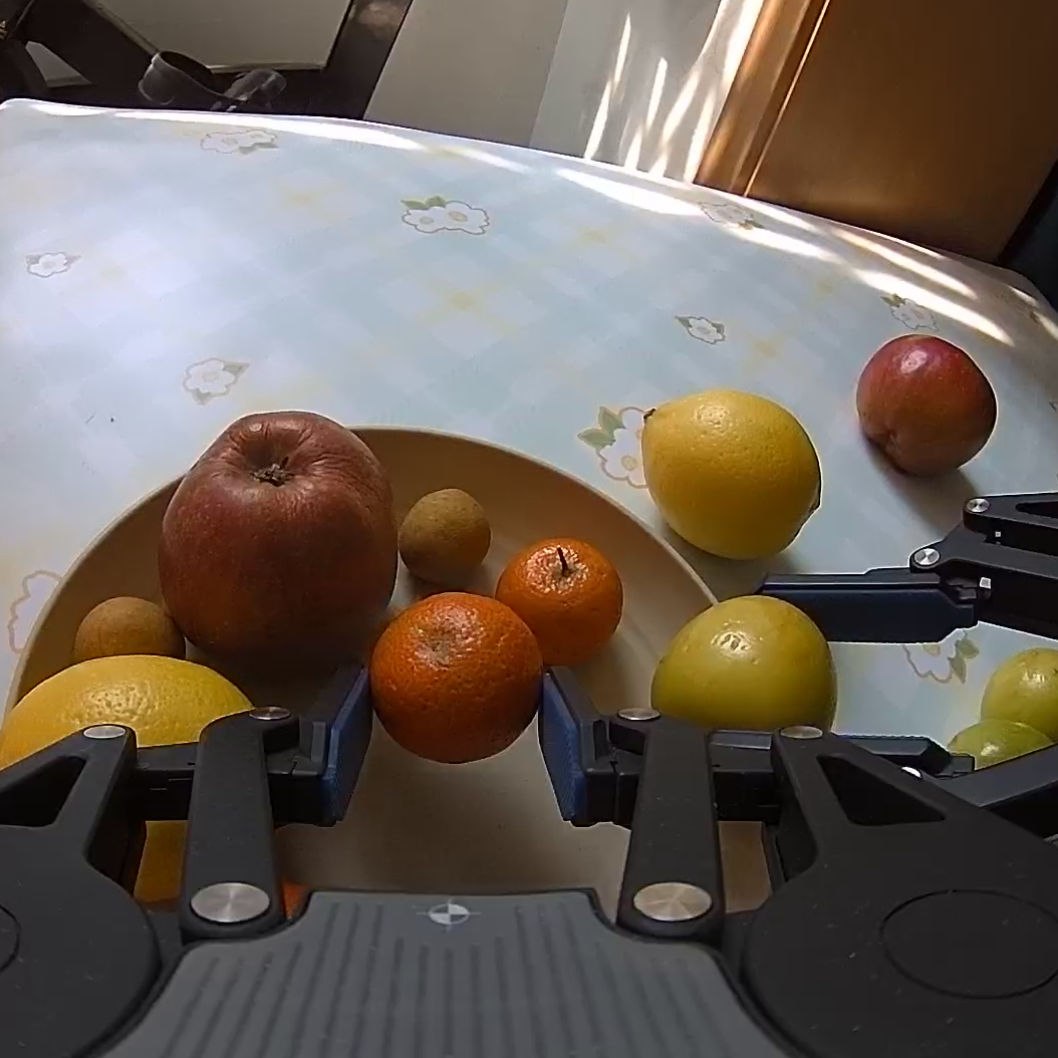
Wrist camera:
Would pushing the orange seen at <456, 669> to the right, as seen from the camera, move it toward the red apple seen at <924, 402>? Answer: Yes
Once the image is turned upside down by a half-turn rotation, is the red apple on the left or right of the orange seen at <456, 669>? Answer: Left
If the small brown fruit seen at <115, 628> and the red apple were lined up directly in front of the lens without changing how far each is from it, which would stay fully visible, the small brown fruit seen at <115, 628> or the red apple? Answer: The small brown fruit
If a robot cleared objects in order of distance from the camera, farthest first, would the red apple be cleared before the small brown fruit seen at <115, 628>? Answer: Yes
